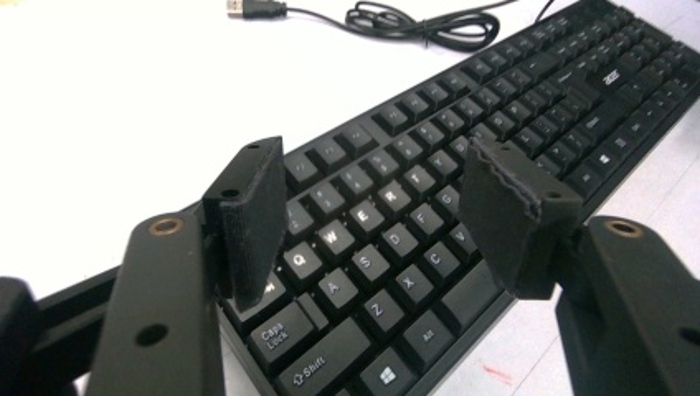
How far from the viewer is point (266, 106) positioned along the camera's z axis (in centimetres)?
22.8

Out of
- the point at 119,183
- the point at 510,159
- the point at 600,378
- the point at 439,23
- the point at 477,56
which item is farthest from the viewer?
the point at 439,23

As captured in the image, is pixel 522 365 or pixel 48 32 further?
pixel 48 32

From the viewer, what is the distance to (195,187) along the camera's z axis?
0.622 feet

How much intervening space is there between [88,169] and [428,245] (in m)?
0.181

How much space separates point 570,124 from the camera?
0.765 ft

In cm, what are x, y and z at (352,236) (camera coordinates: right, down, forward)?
(0.2, 1.8, 16.6)

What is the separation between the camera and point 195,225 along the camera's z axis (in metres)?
0.076

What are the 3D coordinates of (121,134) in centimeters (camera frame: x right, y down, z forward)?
(-12.9, -3.6, 20.2)

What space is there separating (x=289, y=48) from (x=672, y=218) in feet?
0.921

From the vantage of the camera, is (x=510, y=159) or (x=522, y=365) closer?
(x=510, y=159)

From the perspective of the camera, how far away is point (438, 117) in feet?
0.704

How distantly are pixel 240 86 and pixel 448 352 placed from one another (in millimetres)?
198

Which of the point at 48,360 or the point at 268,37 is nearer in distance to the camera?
the point at 48,360

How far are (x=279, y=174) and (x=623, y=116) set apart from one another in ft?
0.847

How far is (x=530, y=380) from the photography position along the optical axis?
161mm

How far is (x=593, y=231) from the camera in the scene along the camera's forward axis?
7.1cm

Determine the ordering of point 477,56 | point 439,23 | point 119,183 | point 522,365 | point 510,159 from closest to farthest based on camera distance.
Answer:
1. point 510,159
2. point 522,365
3. point 119,183
4. point 477,56
5. point 439,23

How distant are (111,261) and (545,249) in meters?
0.176

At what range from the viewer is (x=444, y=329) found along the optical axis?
151 millimetres

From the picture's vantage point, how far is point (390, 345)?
0.147 metres

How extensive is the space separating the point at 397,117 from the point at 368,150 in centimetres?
2.9

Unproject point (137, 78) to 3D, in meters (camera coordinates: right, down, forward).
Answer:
(-0.134, -0.076, 0.226)
